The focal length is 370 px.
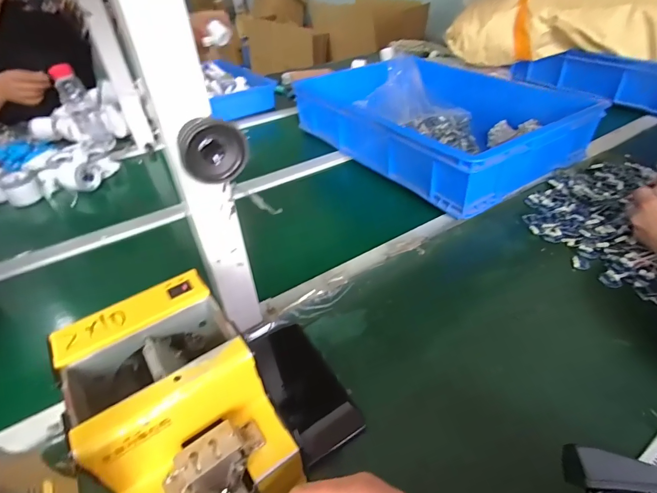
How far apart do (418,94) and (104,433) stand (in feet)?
2.85

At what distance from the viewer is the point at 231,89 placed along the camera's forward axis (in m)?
1.12

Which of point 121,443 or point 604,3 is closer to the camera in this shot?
point 121,443

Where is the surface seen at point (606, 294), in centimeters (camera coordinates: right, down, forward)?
(40.4, 6.9, 51.0)

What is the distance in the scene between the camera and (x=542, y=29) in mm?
1041

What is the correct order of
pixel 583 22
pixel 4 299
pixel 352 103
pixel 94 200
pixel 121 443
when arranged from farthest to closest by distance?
pixel 583 22, pixel 352 103, pixel 94 200, pixel 4 299, pixel 121 443

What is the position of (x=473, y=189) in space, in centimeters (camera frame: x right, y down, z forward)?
(24.4, -9.6, 60.5)

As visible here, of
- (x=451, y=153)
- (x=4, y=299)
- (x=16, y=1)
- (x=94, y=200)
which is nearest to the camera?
(x=451, y=153)

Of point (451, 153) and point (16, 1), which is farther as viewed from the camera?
point (16, 1)

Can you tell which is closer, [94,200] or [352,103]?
[94,200]

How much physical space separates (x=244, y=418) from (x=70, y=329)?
0.524 ft

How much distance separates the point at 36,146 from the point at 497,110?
116.5 centimetres

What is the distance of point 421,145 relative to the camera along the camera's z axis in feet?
2.14

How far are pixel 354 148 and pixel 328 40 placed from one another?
201.3 cm

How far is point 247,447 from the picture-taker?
29.3 centimetres

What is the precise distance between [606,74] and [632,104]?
0.12 metres

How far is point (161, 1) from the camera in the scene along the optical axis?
266 mm

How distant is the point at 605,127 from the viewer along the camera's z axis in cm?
101.7

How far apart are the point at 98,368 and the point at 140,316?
4.8 cm

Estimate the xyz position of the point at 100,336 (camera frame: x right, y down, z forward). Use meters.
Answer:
(-0.184, 0.074, 0.312)

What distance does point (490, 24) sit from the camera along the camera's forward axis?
3.495 ft

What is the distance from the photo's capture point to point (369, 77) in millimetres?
910

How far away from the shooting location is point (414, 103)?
2.853 feet
